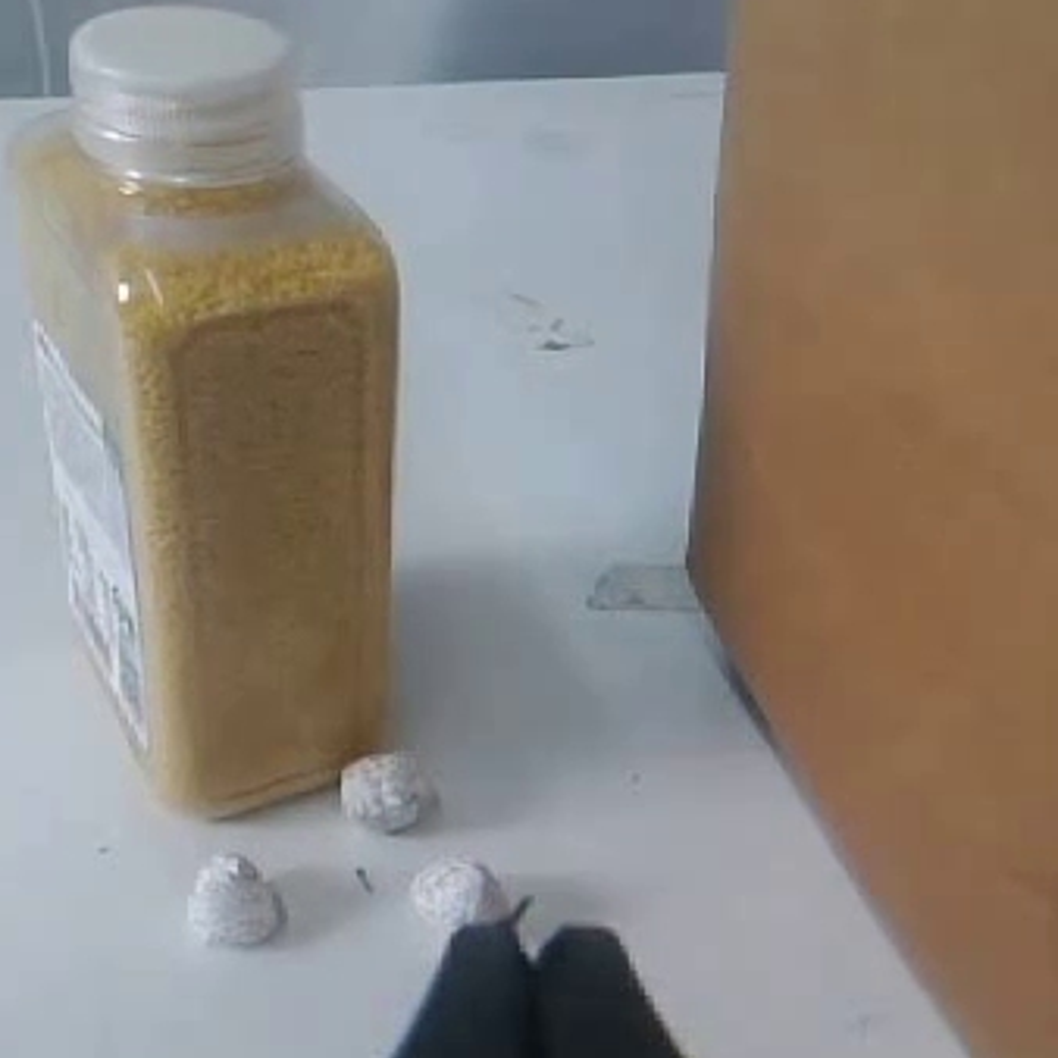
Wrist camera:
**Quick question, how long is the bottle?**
15.9 cm.

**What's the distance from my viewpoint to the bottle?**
26.5 cm.

